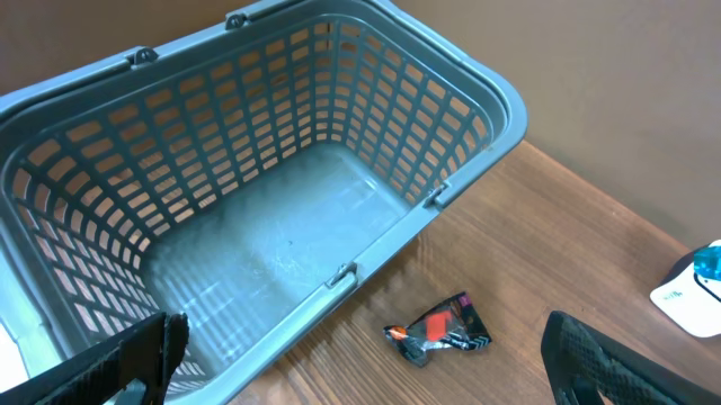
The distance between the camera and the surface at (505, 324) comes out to 20.7 inches.
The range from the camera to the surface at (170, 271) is 19.1 inches.
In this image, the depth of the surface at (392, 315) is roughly 20.2 inches.
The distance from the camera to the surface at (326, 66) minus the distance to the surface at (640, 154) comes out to -4.4 inches.
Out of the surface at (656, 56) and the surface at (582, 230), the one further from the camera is the surface at (582, 230).
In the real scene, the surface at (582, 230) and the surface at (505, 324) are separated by 9.6 inches, point to point.
